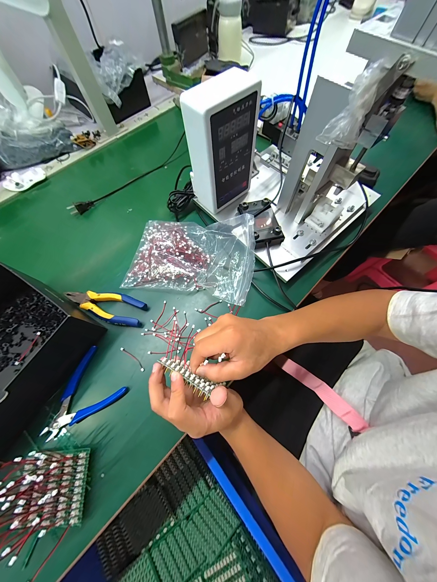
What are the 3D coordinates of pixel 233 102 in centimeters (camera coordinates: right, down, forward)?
(2.0, -25.8, 25.6)

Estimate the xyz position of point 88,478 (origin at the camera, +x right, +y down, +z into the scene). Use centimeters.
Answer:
(-18.2, 26.1, 26.2)

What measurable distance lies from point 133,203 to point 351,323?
83.6cm

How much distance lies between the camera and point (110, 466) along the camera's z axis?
267 mm

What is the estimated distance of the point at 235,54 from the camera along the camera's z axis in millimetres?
606

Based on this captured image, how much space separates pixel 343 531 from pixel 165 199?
3.079 feet

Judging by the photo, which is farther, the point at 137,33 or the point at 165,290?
the point at 137,33

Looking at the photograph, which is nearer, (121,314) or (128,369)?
(128,369)

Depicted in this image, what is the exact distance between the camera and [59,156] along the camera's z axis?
543mm

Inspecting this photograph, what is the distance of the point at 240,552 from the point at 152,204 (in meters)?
1.04

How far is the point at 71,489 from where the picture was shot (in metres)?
0.25

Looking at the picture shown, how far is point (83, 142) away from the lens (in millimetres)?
537

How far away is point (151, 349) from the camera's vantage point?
324 millimetres

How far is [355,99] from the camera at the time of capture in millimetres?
193

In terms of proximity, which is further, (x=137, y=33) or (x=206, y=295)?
(x=137, y=33)

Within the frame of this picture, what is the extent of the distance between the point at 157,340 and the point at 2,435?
0.807 feet

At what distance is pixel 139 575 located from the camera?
0.39 m

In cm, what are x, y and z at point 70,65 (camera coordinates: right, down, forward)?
(-34.3, -52.5, 43.6)

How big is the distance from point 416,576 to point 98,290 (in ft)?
3.54

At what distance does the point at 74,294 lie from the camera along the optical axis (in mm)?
351

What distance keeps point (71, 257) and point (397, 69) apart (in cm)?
99.6

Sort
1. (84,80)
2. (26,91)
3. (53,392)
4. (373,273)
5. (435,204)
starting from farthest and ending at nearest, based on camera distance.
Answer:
(373,273)
(435,204)
(26,91)
(84,80)
(53,392)

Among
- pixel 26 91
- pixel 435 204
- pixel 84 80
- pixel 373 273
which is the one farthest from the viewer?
pixel 373 273
